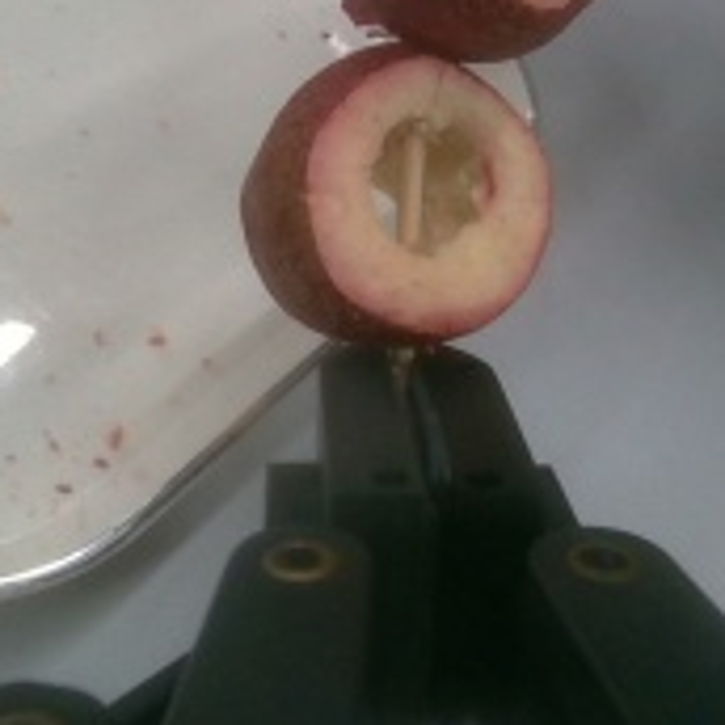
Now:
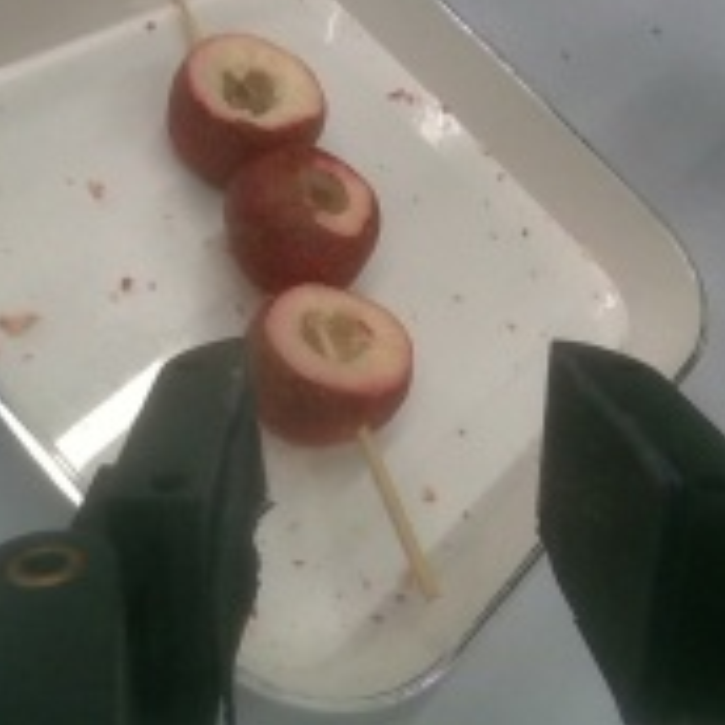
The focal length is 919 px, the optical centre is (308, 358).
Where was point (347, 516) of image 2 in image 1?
[36, 362]
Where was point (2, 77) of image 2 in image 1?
out of view
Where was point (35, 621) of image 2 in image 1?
on the gripper
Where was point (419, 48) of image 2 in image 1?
out of view
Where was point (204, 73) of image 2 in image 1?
out of view
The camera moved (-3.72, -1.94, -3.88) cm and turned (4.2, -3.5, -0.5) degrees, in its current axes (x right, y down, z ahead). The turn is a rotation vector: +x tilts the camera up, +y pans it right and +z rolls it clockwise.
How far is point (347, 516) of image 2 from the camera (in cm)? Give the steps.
In image 1: (36, 362)
Lens distortion: small
Without the rotation = (36, 362) rotated by (-4.2, 3.5, 0.5) degrees = (95, 427)
Shift in x = 95 - 347 = -252 px
Pixels from centre = 95 - 308 = -213 px
Depth = (focal length * move right - pixels from centre * move ahead) / shift = (919 * (-3.72) - (-213) * (-3.88)) / (-252) = (-3418.68 - 826.44) / (-252) = -4245.12 / (-252) = 16.8 cm
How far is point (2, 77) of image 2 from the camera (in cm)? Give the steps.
In image 1: out of view, so can't triangulate
Estimated depth: about 18.6 cm
